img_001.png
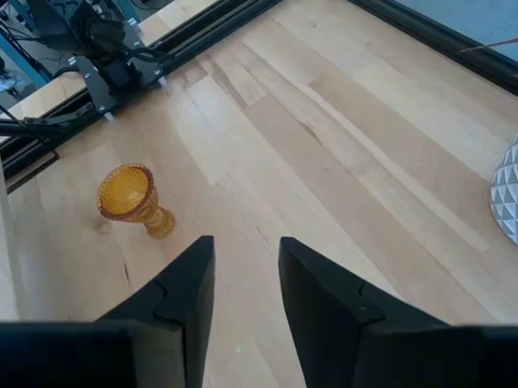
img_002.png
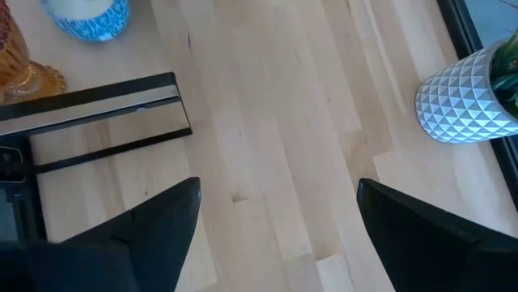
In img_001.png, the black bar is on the right.
